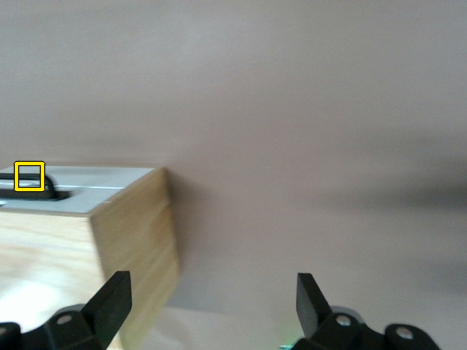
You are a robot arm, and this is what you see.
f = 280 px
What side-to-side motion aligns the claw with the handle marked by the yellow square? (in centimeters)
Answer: Left by 28.4 cm
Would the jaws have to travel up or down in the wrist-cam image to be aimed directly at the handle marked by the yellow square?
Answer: Up
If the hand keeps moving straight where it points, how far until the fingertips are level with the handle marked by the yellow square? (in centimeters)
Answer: 24.8 cm
